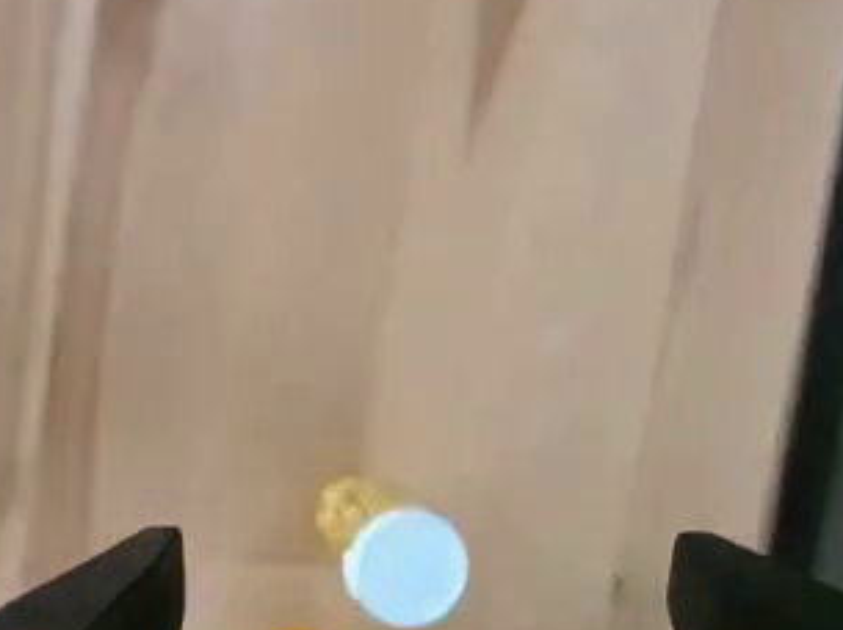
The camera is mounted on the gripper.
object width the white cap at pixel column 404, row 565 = 2.8 centimeters
